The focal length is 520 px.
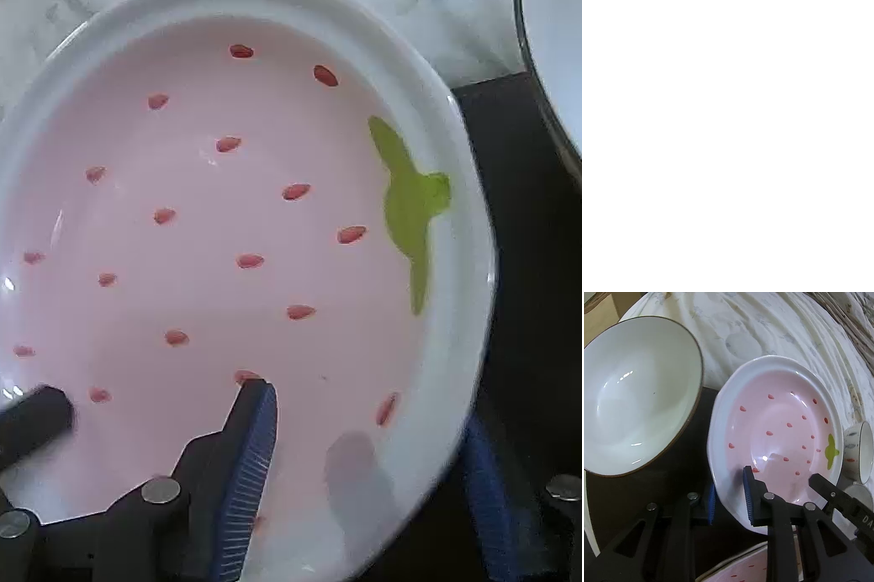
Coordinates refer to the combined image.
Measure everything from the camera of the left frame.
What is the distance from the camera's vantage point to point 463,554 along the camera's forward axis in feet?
0.41

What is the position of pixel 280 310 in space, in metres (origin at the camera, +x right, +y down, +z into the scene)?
(-0.003, 0.006, 0.151)

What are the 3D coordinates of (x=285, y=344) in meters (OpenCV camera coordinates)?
(-0.002, 0.015, 0.149)

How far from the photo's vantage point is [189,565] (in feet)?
0.23

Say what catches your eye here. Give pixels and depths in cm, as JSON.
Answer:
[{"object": "strawberry plate", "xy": [216, 249], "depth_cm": 16.2}]

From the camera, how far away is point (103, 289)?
182 mm

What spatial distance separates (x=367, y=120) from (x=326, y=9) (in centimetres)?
3.4

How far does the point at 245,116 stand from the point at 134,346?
0.280 ft

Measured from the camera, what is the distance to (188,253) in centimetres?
16.7

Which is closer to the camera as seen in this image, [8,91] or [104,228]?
[104,228]

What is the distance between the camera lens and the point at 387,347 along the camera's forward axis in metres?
0.13

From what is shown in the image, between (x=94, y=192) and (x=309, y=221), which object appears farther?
(x=94, y=192)

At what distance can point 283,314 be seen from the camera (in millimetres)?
150

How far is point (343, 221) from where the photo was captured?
0.14 metres

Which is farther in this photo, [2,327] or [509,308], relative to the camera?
[2,327]

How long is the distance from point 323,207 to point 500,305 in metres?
0.06

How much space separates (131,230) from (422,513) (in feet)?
0.43

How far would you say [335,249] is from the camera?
14.4cm
